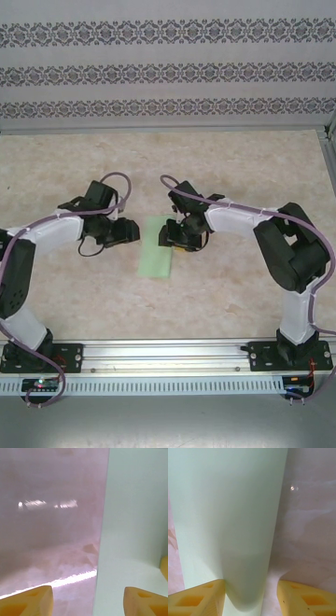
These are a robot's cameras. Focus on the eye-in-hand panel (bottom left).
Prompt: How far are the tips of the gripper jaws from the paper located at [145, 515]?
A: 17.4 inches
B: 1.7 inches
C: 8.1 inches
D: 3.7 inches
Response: D

